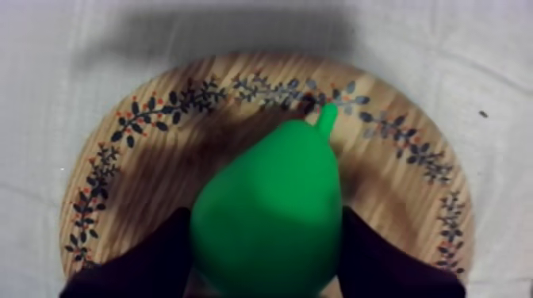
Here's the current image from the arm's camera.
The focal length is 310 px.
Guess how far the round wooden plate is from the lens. 6.8in.
